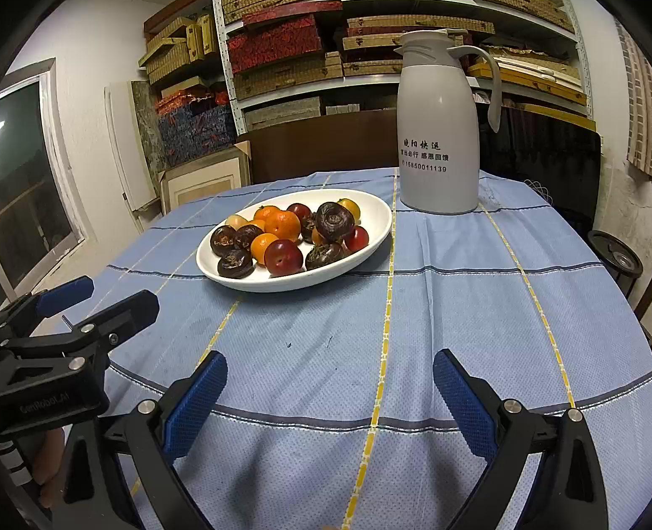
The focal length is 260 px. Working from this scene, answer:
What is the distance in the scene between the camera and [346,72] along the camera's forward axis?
36.03 inches

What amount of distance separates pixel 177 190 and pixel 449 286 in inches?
59.39

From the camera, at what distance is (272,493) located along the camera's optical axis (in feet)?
0.35

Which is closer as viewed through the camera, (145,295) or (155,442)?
(155,442)

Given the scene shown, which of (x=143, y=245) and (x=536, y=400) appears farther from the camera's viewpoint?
(x=143, y=245)

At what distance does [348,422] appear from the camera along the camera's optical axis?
14.3 cm

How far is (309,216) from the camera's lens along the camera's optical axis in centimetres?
33.3

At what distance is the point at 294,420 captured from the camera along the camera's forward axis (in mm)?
149

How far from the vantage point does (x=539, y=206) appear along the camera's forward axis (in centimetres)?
32.2

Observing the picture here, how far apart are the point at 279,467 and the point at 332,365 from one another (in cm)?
8.7

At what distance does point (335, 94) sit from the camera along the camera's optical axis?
104.4cm

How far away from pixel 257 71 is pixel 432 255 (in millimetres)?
1216

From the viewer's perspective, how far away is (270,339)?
8.49 inches

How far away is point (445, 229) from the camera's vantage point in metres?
0.33

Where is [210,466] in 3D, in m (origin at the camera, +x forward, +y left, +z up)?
(0.121, 0.079, -0.134)

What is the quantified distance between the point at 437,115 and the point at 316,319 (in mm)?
314

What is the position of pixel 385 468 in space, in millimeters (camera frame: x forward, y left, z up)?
(112, -34, -116)

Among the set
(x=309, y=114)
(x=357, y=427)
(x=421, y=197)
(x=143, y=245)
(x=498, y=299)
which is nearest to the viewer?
(x=357, y=427)

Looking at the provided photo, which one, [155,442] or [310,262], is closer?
[155,442]

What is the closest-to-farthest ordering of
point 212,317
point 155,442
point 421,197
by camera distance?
point 155,442 < point 212,317 < point 421,197

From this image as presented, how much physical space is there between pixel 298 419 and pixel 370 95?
1277mm

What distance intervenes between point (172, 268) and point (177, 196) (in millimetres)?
1185

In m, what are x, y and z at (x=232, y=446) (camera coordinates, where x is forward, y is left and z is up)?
(0.135, 0.065, -0.122)
